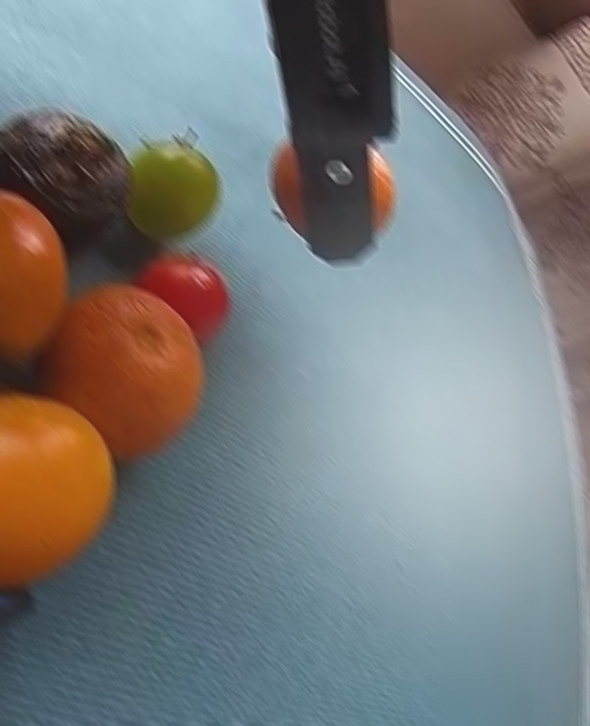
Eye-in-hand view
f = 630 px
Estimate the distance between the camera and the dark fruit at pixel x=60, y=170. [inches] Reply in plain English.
The depth is 5.7 in.
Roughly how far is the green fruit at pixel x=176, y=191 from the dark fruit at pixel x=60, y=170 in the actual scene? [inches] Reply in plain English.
Roughly 1.5 in.
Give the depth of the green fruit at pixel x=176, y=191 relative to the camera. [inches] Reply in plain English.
Around 6.8 in.
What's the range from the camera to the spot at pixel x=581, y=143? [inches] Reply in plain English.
The spot at pixel x=581, y=143 sits about 24.8 in away.
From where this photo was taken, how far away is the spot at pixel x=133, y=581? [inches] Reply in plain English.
About 5.5 in from the camera.
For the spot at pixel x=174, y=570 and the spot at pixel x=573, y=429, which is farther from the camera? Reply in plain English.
The spot at pixel x=573, y=429, by depth.
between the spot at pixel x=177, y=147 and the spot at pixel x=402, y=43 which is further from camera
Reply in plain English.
The spot at pixel x=402, y=43 is the more distant one.
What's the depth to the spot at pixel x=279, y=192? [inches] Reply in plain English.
The camera is 7.2 in from the spot at pixel x=279, y=192.
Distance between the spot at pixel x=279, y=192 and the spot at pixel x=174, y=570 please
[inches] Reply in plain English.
Approximately 4.3 in.
